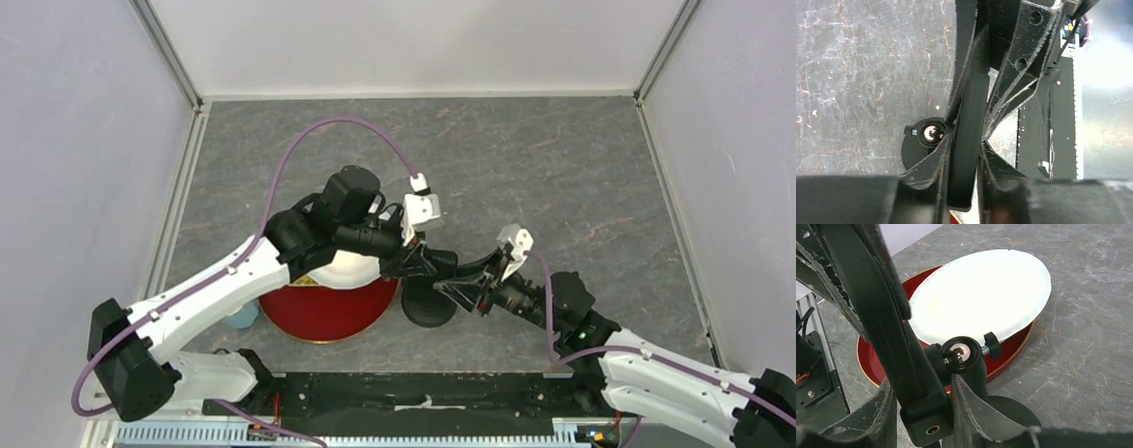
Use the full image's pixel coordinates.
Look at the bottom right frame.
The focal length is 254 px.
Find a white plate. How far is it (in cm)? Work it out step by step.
Pixel: (984, 294)
Edge pixels: (911, 297), (1048, 297)
Span in the image = 1048 - 911 = 137 px
Physical span ≈ 20.5 cm
Distance from the camera = focal length * physical span / span in the image = 254 * 20.5 / 137 = 38.0 cm
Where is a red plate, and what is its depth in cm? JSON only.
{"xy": [1009, 360], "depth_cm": 31.4}
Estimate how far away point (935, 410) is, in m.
0.11
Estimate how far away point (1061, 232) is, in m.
0.49
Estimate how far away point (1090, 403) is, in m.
0.28
